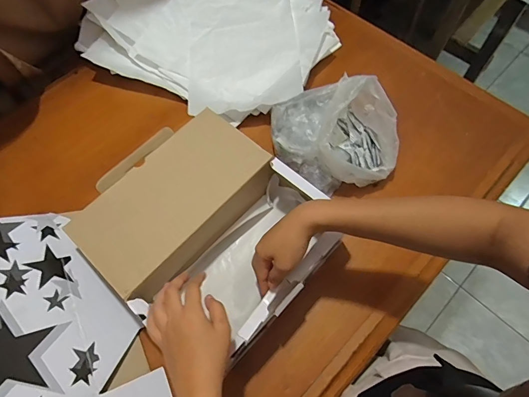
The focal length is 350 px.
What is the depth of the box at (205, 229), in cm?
52.4
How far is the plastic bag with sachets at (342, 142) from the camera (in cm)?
57.1
